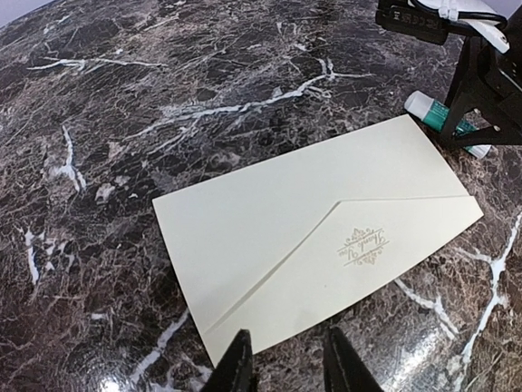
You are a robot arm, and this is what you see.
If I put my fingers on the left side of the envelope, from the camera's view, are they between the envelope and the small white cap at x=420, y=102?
no
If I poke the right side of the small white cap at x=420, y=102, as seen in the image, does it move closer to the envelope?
yes
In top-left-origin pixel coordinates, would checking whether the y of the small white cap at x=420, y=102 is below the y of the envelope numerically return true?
yes
